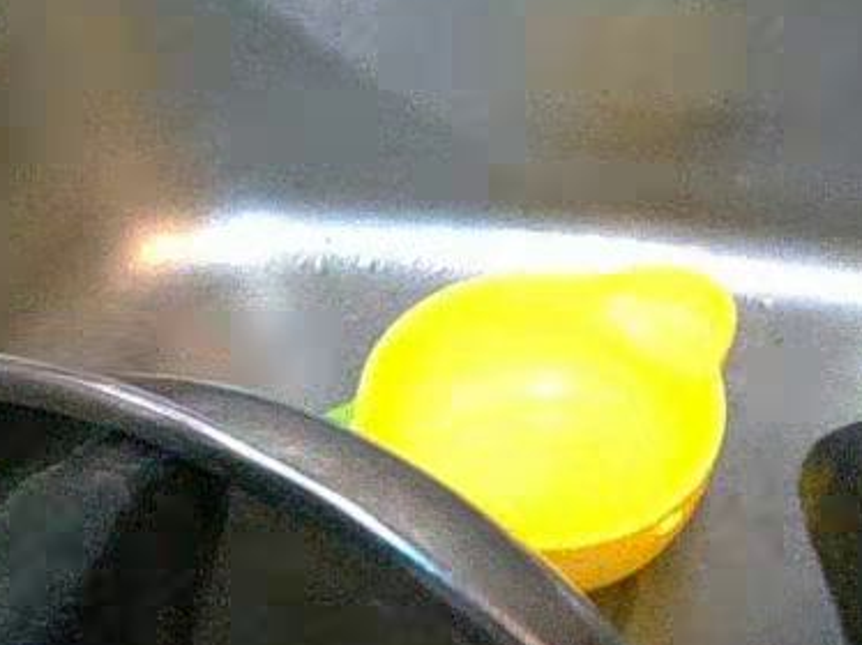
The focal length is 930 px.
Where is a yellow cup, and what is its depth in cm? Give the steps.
Location: (545, 411)
Edges: (439, 291), (709, 477)
Apparent size = √((709 − 439)² + (477 − 291)²) = 328 px
Actual size ≈ 9.9 cm
Depth = focal length × actual size ÷ apparent size = 930 × 9.9 ÷ 328 = 28.1 cm
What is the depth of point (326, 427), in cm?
8.8
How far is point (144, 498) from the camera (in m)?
0.08
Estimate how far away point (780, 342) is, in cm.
33.3
